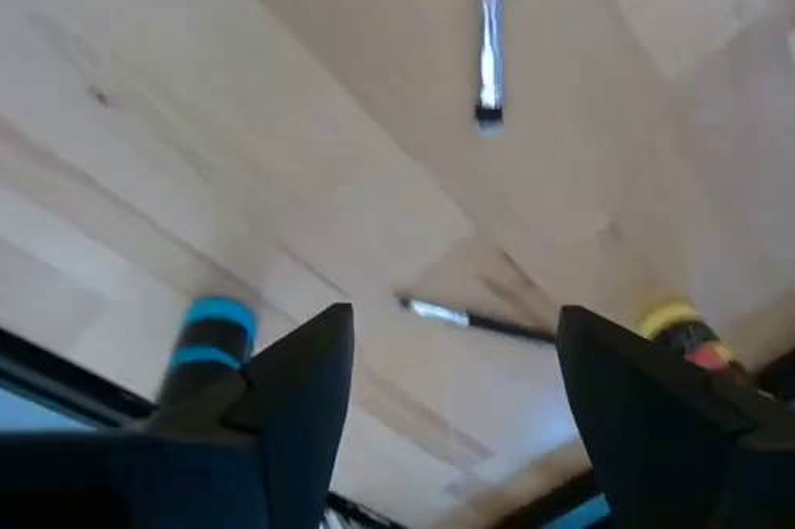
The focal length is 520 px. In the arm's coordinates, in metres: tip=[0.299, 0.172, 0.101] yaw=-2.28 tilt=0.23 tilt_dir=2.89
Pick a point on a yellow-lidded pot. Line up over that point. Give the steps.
Yellow-lidded pot: pixel (678, 335)
Where the gripper would land: (410, 135)
Error right in the picture ≈ 0.132 m
Error up in the picture ≈ -0.102 m
Picture right, in the arm's axes = (cos(yaw), sin(yaw)) = (cos(-2.28), sin(-2.28)) = (-0.651, -0.759)
Picture up, in the arm's axes = (-sin(yaw), cos(yaw)) = (0.759, -0.651)
Move = error right × picture right + error up × picture up = 0.132 × (-0.651, -0.759) + (-0.102) × (0.759, -0.651) = (-0.163, -0.034) m
New position = tip + move = (0.299, 0.172) + (-0.163, -0.034) = (0.136, 0.138) m
Length of the move = √((-0.163)² + (-0.034)²) = 0.167 m
Lined up to begin with (within 0.02 m)? 0.167 ≥ 0.02, so no
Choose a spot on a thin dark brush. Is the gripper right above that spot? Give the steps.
Thin dark brush: pixel (471, 321)
Where the gripper would land: (410, 135)
Error right in the picture ≈ 0.030 m
Error up in the picture ≈ -0.098 m
Picture right, in the arm's axes = (cos(yaw), sin(yaw)) = (cos(-2.28), sin(-2.28)) = (-0.651, -0.759)
Picture up, in the arm's axes = (-sin(yaw), cos(yaw)) = (0.759, -0.651)
Move = error right × picture right + error up × picture up = 0.030 × (-0.651, -0.759) + (-0.098) × (0.759, -0.651) = (-0.094, 0.041) m
New position = tip + move = (0.299, 0.172) + (-0.094, 0.041) = (0.205, 0.213) m
Length of the move = √((-0.094)² + 0.041²) = 0.103 m
Lined up (within 0.02 m)? 0.103 ≥ 0.02, so no
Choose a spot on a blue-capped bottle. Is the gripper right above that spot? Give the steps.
Blue-capped bottle: pixel (210, 339)
Where the gripper would land: (410, 135)
Error right in the picture ≈ -0.086 m
Error up in the picture ≈ -0.074 m
Picture right, in the arm's axes = (cos(yaw), sin(yaw)) = (cos(-2.28), sin(-2.28)) = (-0.651, -0.759)
Picture up, in the arm's axes = (-sin(yaw), cos(yaw)) = (0.759, -0.651)
Move = error right × picture right + error up × picture up = -0.086 × (-0.651, -0.759) + (-0.074) × (0.759, -0.651) = (0.000, 0.113) m
New position = tip + move = (0.299, 0.172) + (0.000, 0.113) = (0.299, 0.285) m
Length of the move = √(0.000² + 0.113²) = 0.113 m
Lined up (within 0.02 m)? 0.113 ≥ 0.02, so no
